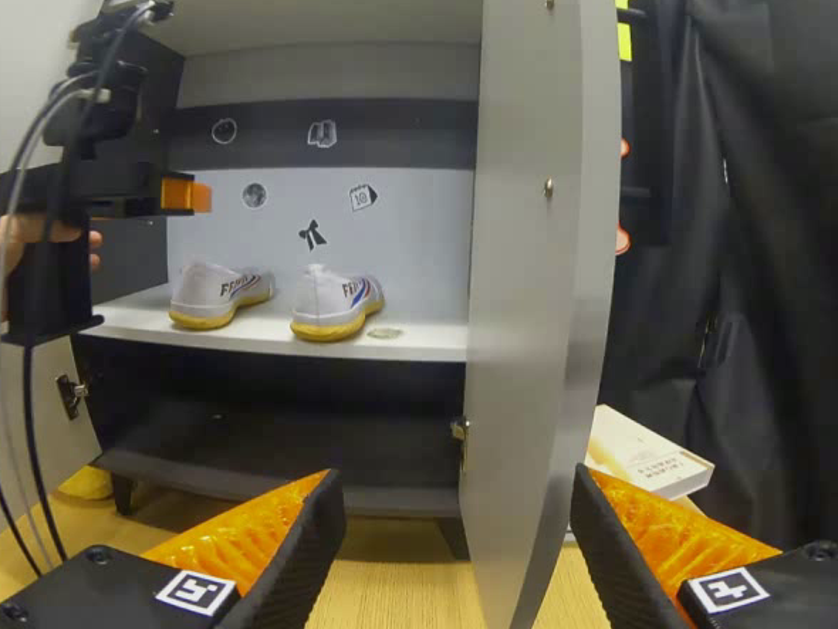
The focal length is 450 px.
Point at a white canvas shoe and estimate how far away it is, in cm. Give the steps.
Position in the image: (338, 300)
Endpoints: (296, 298), (367, 315)
Apparent span = √((367 - 296)² + (315 - 298)²) = 73 px
Actual span ≈ 7.1 cm
Depth = focal length · actual span / apparent span = 450 · 7.1 / 73 = 43.8 cm
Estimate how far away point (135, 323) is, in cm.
40.8
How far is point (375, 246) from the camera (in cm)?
67.0
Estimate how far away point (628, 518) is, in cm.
10.6
